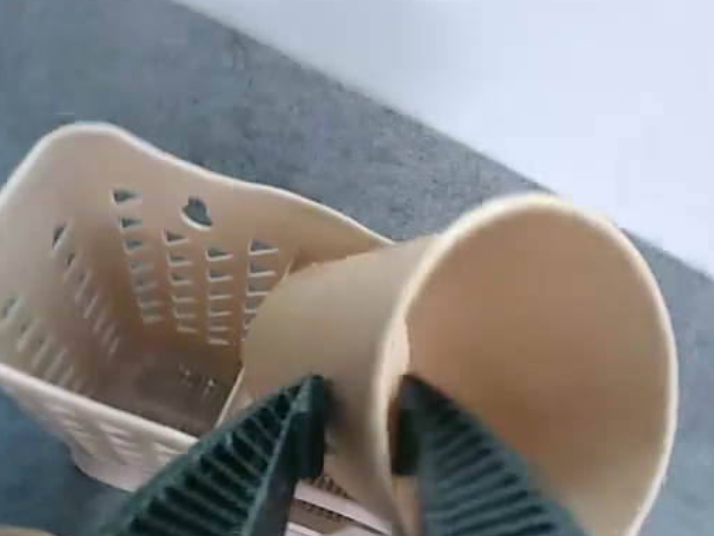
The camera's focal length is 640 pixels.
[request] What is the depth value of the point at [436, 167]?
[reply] Depth: 0.406 metres.
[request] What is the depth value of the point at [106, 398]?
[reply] Depth: 0.294 metres.
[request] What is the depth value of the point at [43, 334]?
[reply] Depth: 0.209 metres.
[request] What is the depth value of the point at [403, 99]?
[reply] Depth: 0.415 metres.
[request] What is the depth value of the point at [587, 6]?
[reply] Depth: 0.313 metres.
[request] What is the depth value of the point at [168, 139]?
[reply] Depth: 0.376 metres.
